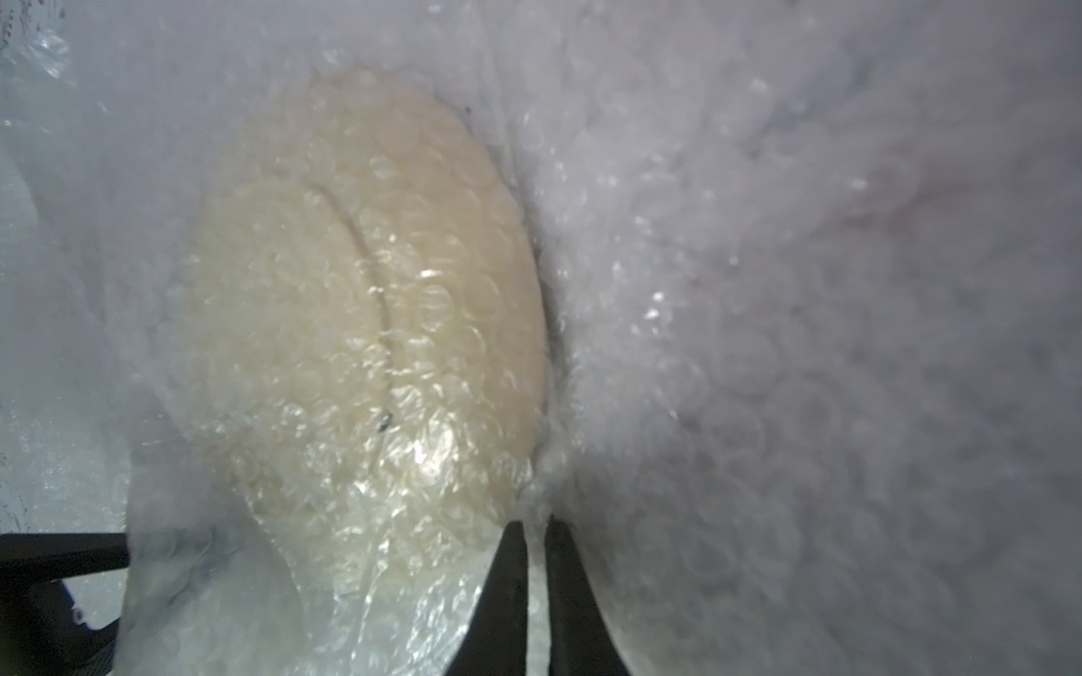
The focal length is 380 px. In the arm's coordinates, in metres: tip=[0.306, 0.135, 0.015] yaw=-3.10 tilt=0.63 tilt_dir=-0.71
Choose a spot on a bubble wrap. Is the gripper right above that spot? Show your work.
Bubble wrap: pixel (794, 181)
Spot straight below the gripper: (538, 548)
Gap right in the picture ≈ 0.051 m
Gap up in the picture ≈ 0.078 m
Picture right, in the arm's axes = (cos(yaw), sin(yaw)) = (cos(-3.10), sin(-3.10)) = (-0.999, -0.042)
Picture up, in the arm's axes = (-sin(yaw), cos(yaw)) = (0.042, -0.999)
Move = gap right · picture right + gap up · picture up = 0.051 · (-0.999, -0.042) + 0.078 · (0.042, -0.999) = (-0.048, -0.080) m
Target = tip + move = (0.306, 0.135) + (-0.048, -0.080) = (0.258, 0.055) m
Length of the move = √((-0.048)² + (-0.080)²) = 0.093 m
Lined up (within 0.02 m)? 0.093 ≥ 0.02, so no
